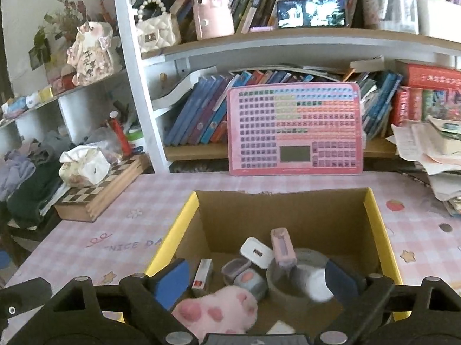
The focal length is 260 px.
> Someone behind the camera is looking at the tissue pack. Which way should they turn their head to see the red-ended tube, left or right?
right
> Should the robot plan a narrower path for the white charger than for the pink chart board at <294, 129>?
yes
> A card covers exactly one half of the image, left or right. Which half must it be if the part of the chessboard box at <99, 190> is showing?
right
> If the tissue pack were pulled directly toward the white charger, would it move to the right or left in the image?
right
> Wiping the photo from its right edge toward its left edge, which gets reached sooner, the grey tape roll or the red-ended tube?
the grey tape roll
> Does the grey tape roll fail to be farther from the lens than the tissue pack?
yes
